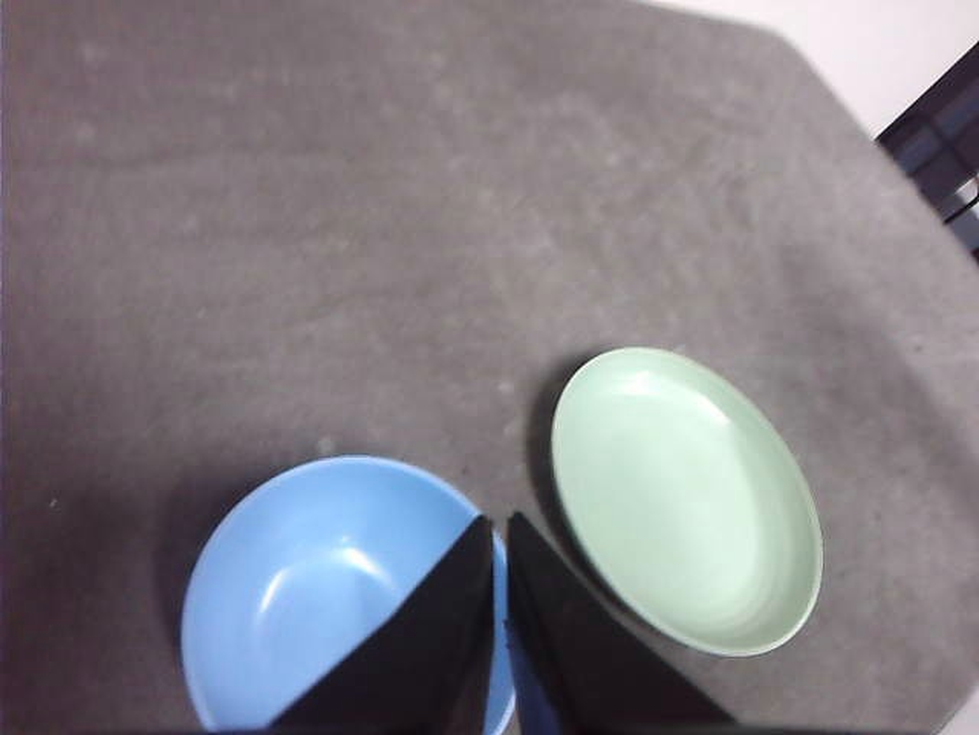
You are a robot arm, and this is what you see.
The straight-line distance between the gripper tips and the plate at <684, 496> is 35.5cm.
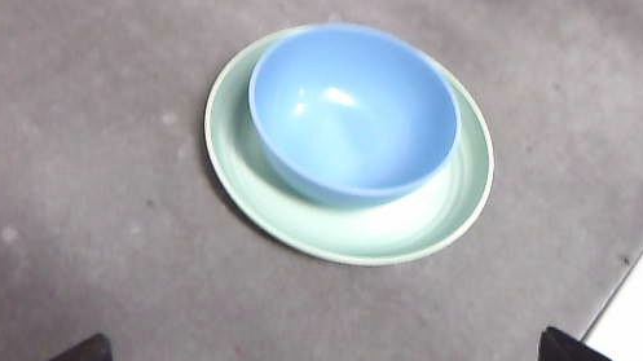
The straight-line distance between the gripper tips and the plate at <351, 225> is 26.4cm.
